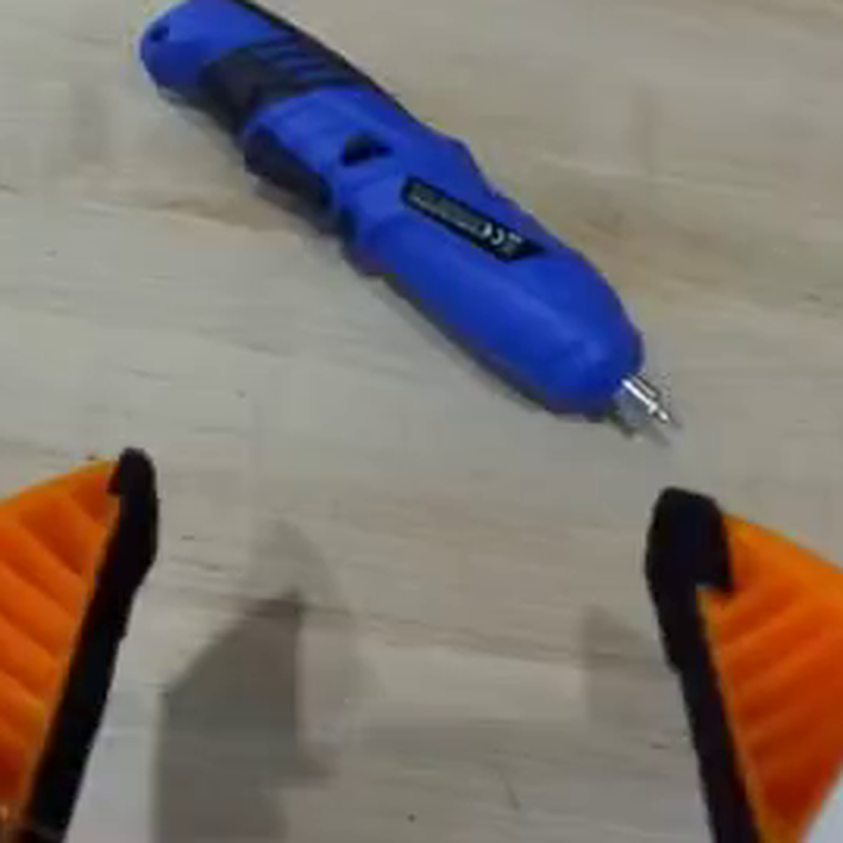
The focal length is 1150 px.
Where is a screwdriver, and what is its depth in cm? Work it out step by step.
Position in the image: (402, 195)
Edges: (180, 1), (659, 424)
Apparent span = √((659 − 180)² + (424 − 1)²) = 639 px
Physical span ≈ 22.1 cm
Depth = focal length × physical span ÷ apparent span = 1150 × 22.1 ÷ 639 = 39.8 cm
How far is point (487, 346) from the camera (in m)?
0.379
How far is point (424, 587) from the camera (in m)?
0.379
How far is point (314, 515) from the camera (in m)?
0.383
